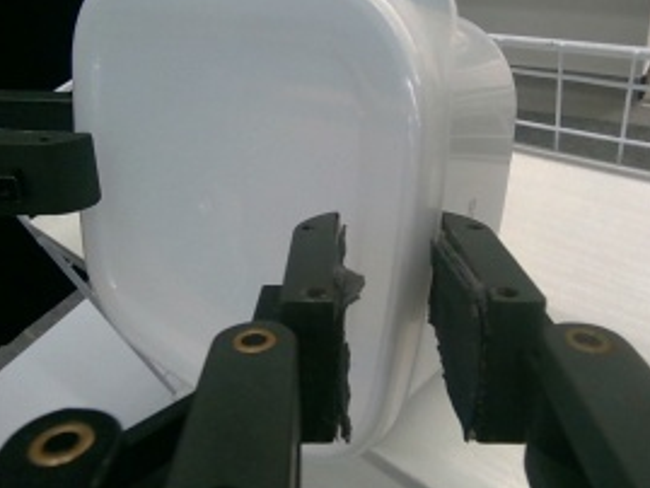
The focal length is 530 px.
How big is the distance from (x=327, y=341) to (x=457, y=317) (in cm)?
2.4

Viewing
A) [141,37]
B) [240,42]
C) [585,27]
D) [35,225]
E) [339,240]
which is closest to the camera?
[339,240]

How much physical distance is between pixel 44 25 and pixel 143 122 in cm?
105.9

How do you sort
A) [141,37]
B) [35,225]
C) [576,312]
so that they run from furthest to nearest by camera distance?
[35,225] → [576,312] → [141,37]

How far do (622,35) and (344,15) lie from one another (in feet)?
5.425

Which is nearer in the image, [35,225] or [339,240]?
[339,240]

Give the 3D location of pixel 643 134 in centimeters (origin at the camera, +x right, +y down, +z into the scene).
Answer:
(90.3, -31.1, 143.9)

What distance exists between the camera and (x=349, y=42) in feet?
0.324

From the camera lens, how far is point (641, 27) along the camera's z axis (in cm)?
137.4

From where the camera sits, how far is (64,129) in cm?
17.5

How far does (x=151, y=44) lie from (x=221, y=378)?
0.117 m

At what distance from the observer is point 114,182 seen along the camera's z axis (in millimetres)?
174

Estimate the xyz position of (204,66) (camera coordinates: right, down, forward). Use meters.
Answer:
(-0.032, -0.048, 0.141)

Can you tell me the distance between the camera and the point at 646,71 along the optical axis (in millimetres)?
1481

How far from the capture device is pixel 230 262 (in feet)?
0.541

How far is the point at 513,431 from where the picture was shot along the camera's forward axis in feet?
0.257

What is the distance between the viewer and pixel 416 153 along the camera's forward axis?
0.312ft

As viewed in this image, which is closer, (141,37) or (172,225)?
(141,37)

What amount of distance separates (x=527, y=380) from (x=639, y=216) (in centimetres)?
14.9

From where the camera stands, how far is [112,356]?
488 millimetres

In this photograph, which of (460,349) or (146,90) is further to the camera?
(146,90)

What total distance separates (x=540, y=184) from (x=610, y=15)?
4.928ft

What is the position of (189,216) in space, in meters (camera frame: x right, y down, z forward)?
(-0.043, -0.009, 0.168)
